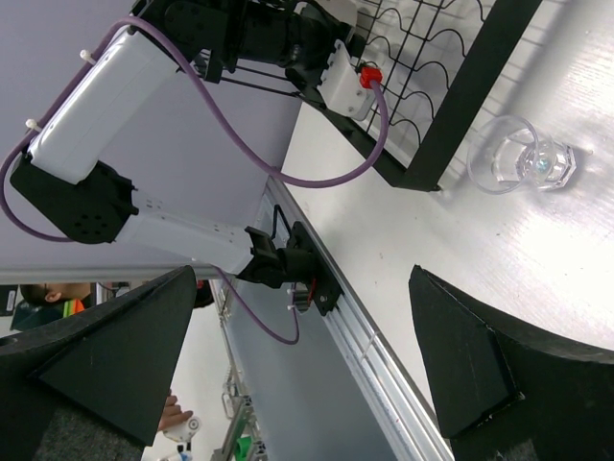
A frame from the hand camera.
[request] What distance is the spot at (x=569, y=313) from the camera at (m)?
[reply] 0.317 meters
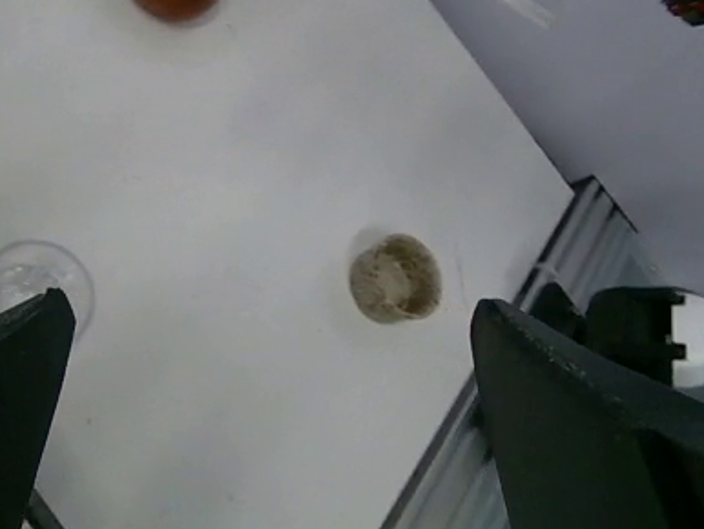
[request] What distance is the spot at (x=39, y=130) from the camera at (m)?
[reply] 0.469 meters
